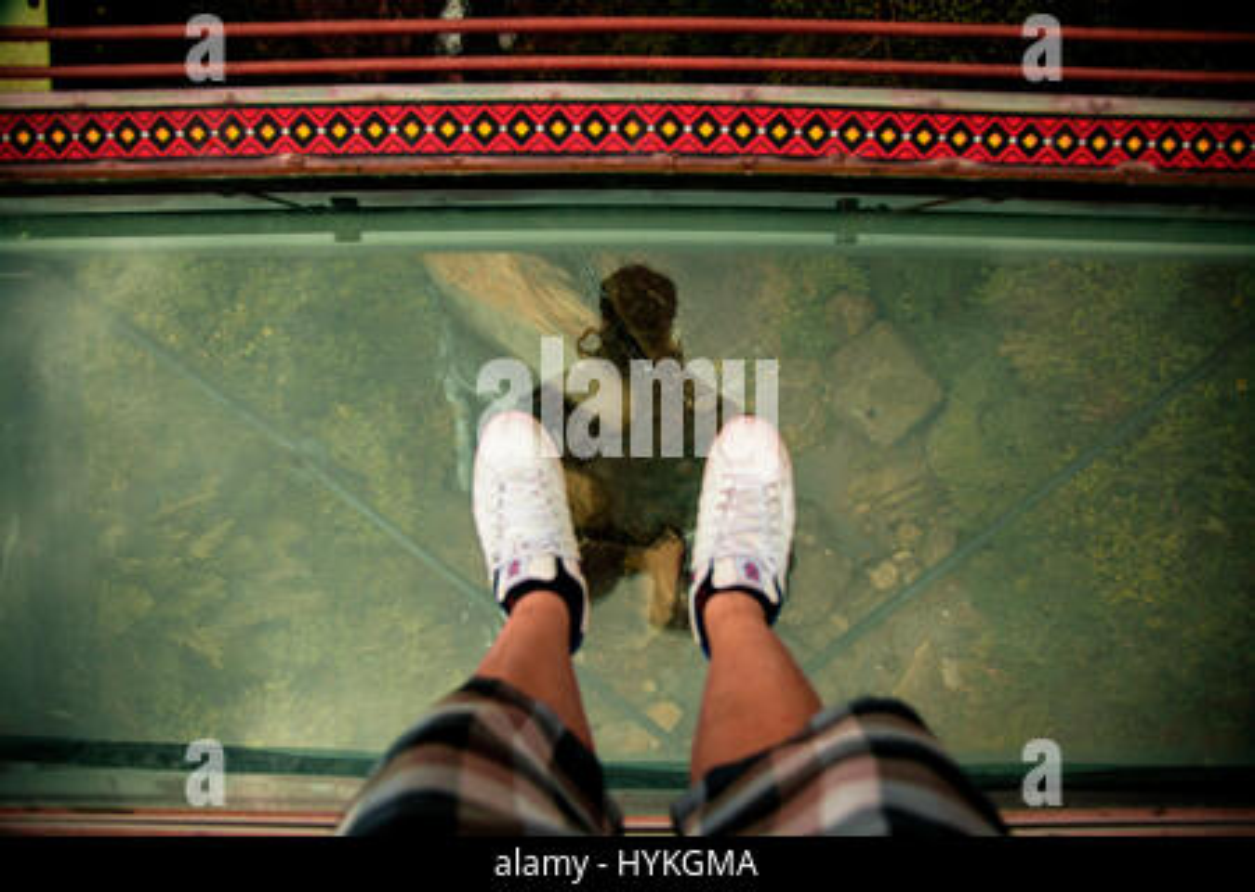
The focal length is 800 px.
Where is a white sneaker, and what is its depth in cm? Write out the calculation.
Location: (525, 517)
Edge pixels: (500, 416), (573, 650)
Size in pixels = sqrt((573 - 500)^2 + (650 - 416)^2) = 245 px
Real size ≈ 28.2 cm
Depth = focal length * real size / size in pixels = 800 * 28.2 / 245 = 92.1 cm
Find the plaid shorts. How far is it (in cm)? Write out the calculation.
Location: (748, 795)
Edge pixels: (375, 773), (988, 801)
Size in pixels = sqrt((988 - 375)^2 + (801 - 773)^2) = 614 px
Real size ≈ 42.1 cm
Depth = focal length * real size / size in pixels = 800 * 42.1 / 614 = 54.9 cm
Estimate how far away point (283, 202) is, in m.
1.018
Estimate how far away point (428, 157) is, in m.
0.989
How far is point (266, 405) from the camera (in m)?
1.014
